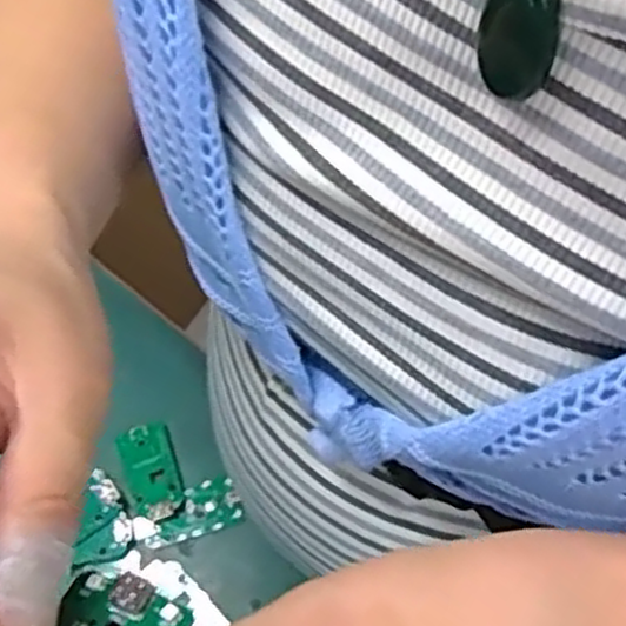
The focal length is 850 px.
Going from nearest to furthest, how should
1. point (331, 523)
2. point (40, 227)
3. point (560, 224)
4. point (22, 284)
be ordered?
point (560, 224) < point (22, 284) < point (40, 227) < point (331, 523)

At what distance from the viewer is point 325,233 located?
0.745 ft

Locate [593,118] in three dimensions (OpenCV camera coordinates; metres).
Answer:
(0.056, -0.038, 0.165)

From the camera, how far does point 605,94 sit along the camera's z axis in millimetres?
162

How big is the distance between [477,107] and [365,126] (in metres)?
0.031

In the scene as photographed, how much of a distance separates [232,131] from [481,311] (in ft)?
0.273

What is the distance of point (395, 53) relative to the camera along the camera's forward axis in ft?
0.623

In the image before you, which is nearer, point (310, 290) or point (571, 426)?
point (571, 426)

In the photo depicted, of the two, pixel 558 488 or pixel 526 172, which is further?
pixel 558 488

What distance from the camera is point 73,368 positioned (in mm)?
201

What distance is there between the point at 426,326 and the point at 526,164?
0.055 metres

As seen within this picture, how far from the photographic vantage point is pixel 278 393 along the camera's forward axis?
1.160 feet

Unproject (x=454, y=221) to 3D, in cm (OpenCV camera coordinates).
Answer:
(3.3, -2.1, 19.2)

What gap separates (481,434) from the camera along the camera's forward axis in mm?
210

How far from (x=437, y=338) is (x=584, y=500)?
0.061 meters

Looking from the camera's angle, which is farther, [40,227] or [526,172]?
[40,227]

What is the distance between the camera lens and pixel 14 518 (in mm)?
181

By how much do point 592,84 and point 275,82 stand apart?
3.25 inches

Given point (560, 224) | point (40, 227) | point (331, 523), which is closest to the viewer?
point (560, 224)

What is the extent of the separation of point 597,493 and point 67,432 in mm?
132

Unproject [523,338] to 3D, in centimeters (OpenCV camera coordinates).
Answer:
(5.2, 0.6, 20.4)

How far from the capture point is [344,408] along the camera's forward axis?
284 millimetres

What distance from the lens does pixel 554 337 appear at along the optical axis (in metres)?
0.200
